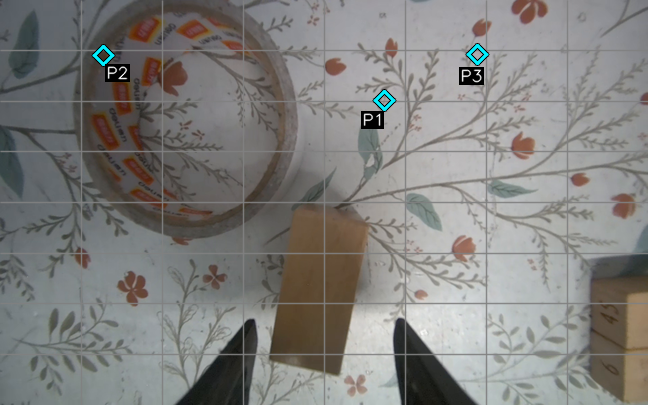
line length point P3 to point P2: 161 millimeters.
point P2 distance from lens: 90 millimeters.
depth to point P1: 110 millimeters.
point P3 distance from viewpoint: 107 millimeters.
